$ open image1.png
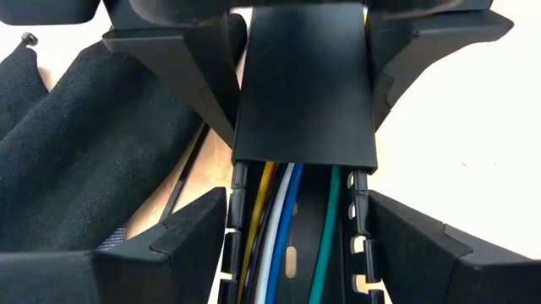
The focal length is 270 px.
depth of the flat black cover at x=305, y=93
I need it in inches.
4.0 in.
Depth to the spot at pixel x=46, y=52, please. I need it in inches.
6.9 in.
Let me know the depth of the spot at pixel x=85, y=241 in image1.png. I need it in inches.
4.6 in.
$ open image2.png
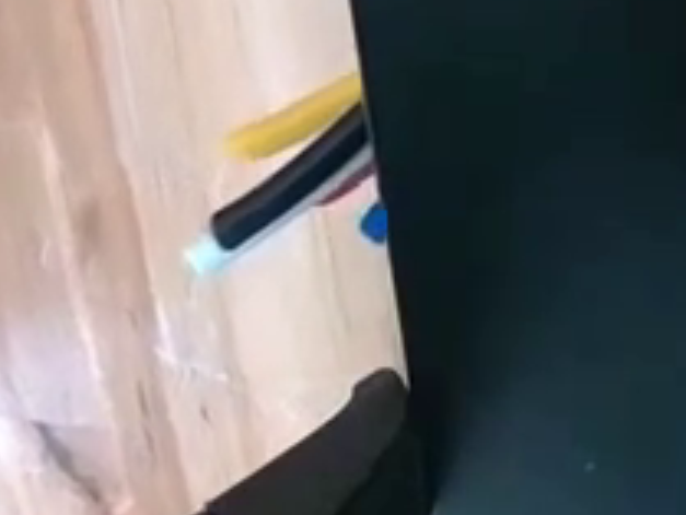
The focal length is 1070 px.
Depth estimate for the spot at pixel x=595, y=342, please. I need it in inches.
3.5 in.
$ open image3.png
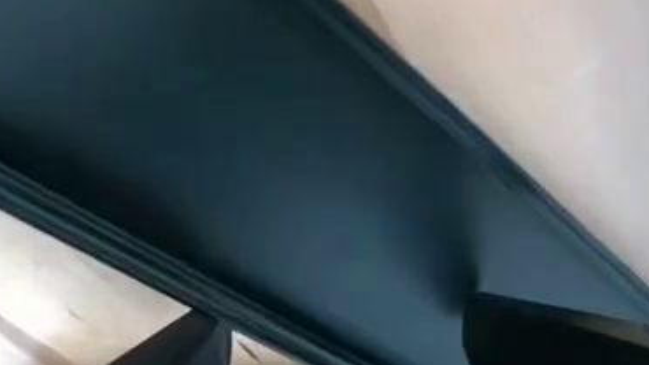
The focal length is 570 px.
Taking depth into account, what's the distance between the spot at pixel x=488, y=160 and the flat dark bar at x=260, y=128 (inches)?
1.6 in.
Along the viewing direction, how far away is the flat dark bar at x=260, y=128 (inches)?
3.7 in.
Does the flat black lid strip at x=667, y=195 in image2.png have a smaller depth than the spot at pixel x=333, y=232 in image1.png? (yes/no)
Yes.
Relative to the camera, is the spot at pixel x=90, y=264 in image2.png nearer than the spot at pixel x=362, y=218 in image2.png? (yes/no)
No.
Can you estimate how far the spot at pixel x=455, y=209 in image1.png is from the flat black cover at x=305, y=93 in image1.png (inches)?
3.9 in.
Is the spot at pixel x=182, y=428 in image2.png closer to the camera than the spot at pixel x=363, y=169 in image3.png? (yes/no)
No.
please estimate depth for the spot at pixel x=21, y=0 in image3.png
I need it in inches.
3.1 in.
